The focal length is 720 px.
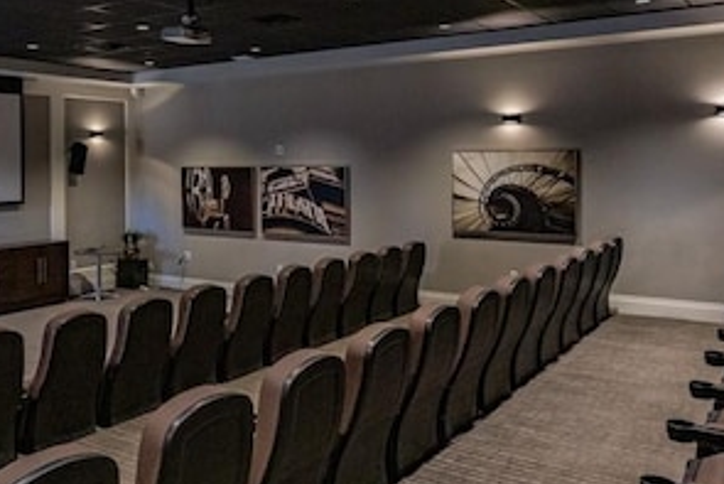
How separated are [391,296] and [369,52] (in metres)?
3.37

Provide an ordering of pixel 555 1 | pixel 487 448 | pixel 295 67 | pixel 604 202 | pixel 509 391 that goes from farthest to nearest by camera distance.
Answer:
pixel 295 67
pixel 604 202
pixel 555 1
pixel 509 391
pixel 487 448

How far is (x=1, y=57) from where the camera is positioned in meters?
8.85

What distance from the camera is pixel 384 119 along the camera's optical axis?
9434mm

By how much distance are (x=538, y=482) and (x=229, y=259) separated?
23.7 feet

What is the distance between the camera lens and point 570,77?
837 cm

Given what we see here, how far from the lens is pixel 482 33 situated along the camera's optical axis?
27.3 ft

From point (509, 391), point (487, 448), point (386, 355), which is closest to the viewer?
point (386, 355)

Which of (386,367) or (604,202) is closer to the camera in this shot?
(386,367)

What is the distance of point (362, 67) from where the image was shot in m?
9.49

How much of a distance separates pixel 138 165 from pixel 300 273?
6387mm

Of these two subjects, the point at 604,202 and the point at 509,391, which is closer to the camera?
the point at 509,391

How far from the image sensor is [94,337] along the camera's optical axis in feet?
13.9

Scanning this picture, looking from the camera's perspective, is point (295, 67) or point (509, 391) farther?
point (295, 67)

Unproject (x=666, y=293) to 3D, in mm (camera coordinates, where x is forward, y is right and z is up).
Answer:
(8207, 3178, -493)

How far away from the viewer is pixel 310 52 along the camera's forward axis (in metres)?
9.42

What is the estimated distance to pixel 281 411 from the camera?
8.71 ft

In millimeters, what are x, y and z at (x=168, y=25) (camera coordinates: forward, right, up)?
(7215, -2048, 2277)

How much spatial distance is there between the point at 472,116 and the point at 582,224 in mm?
1787

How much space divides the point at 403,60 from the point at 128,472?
6493 millimetres

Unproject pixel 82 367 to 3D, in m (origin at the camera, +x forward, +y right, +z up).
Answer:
(4.25, -1.68, -0.73)

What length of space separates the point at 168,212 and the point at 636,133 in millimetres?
6785

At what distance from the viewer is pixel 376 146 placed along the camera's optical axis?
31.2 feet
